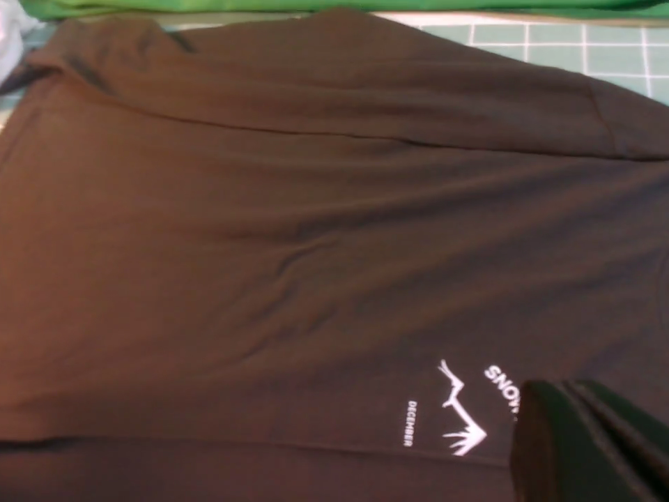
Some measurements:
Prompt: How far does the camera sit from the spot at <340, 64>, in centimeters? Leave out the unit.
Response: 59.4

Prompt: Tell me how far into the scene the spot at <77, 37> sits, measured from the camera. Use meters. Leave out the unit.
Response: 0.677

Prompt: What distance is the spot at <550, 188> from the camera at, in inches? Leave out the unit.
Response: 19.0

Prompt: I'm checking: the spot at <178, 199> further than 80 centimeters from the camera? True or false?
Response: false

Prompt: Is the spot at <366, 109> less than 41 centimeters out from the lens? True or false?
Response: false

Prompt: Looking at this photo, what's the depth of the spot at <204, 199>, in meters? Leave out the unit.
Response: 0.527

